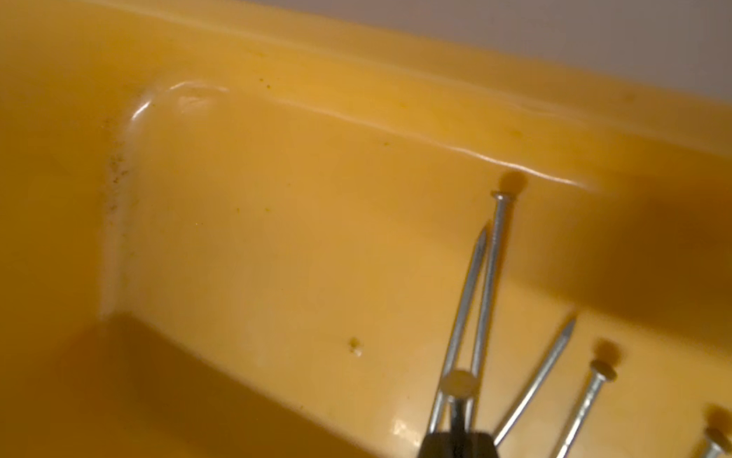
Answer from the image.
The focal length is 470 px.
Input: What's the range from the camera to point (103, 242)? Use centimeters.
Output: 19.6 cm
Input: Judging from the image, how far is point (103, 242) from point (160, 322)? Use centimeters.
Output: 3.4 cm
Input: What depth would a depth sensor at the camera report for point (371, 385)? Use centimeters.
Output: 15.4 cm
Input: Figure out whether point (648, 5) or point (376, 236) is nearer the camera.
Output: Point (648, 5)
Input: Compute the depth of point (311, 269) in camera coordinates. Use centimeters.
Output: 16.1 cm
Input: Give me the range from the camera to point (160, 322). Use centimeters.
Output: 19.9 cm
Input: how far away is point (394, 173) from the camera in this shot
Use centimeters.
Output: 14.0 cm
